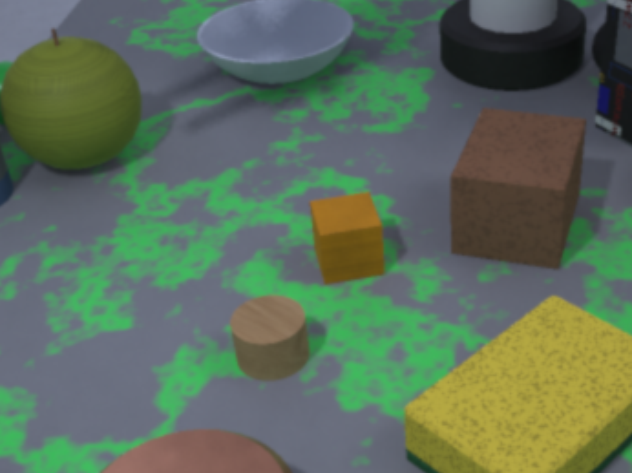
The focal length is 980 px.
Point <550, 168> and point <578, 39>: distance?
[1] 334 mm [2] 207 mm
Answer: 2
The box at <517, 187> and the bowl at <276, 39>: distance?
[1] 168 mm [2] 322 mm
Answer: 2
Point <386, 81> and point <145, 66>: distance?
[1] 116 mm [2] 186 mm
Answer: 2
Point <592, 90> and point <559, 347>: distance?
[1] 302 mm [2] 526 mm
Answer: 1
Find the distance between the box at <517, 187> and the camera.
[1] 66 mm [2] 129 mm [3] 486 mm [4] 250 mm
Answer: 3
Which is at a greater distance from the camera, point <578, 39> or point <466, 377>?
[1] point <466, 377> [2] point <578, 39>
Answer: 2
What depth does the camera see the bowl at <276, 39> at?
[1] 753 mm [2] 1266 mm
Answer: 1
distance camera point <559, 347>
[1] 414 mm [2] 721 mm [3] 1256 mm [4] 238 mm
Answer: 1
